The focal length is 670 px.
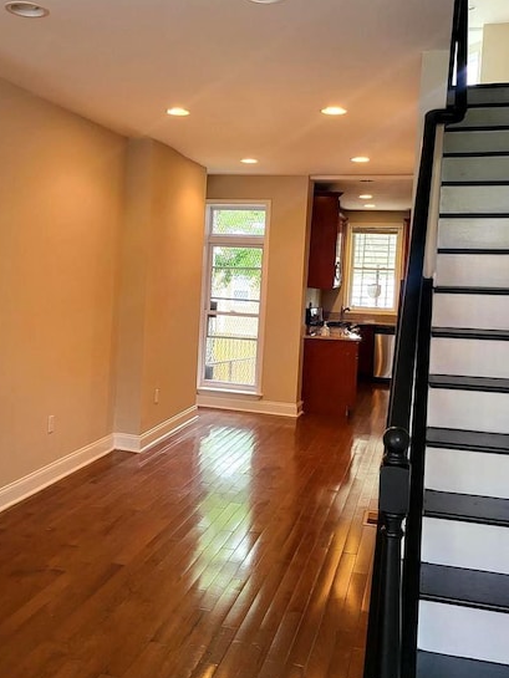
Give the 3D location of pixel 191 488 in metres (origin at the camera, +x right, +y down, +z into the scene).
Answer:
(-0.45, 1.05, 4.77)

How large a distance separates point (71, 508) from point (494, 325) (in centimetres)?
274

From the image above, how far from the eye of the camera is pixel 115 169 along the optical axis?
5.22 metres

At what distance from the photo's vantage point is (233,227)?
7.52 meters

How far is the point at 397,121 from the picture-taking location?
4.51m

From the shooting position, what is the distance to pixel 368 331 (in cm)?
998

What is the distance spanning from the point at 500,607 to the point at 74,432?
3580 mm

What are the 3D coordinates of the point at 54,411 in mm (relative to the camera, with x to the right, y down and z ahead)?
(-1405, 504, 4647)

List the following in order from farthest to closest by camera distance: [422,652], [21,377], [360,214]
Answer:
[360,214] → [21,377] → [422,652]

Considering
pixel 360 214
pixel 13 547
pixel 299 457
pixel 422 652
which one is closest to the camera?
pixel 422 652

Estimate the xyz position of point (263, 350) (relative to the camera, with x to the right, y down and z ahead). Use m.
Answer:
(0.09, 0.12, 7.42)

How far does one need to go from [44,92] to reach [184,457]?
300cm

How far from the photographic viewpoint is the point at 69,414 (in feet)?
15.9

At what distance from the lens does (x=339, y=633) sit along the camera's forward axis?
116 inches

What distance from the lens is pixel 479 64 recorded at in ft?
27.4

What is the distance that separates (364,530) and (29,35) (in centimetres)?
332

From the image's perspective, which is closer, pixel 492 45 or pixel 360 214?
pixel 492 45

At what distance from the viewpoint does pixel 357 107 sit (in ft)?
13.7

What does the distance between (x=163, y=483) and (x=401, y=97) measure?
3.00 meters

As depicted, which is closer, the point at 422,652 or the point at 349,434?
the point at 422,652

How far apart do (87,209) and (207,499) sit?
88.3 inches

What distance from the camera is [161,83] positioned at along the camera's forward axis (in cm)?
376

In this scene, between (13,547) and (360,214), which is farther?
(360,214)
